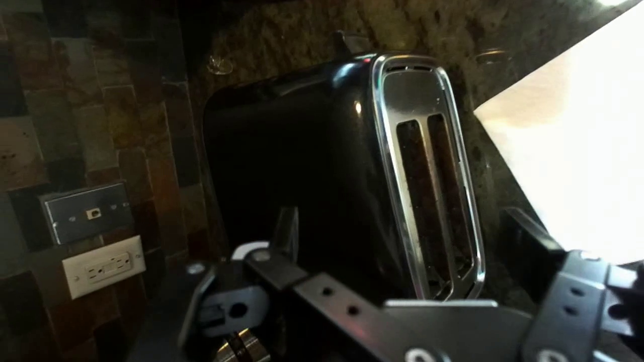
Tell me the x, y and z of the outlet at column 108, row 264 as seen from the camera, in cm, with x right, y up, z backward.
(-37.4, -14.3, -63.9)

